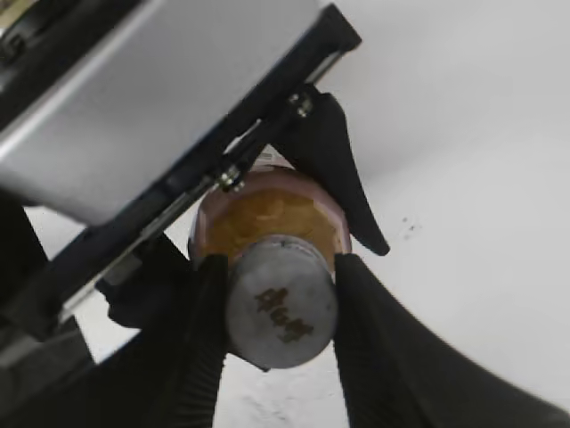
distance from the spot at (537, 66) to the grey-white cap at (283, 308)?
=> Around 326 millimetres
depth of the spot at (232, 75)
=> Around 81 millimetres
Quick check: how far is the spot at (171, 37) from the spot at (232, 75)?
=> Around 13 millimetres
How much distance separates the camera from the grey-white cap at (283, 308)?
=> Around 107 millimetres
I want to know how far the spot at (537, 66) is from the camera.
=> Around 337 millimetres
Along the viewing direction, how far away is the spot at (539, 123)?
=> Around 346 millimetres
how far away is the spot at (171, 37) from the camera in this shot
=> Around 73 millimetres
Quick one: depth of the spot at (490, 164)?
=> Around 347 millimetres
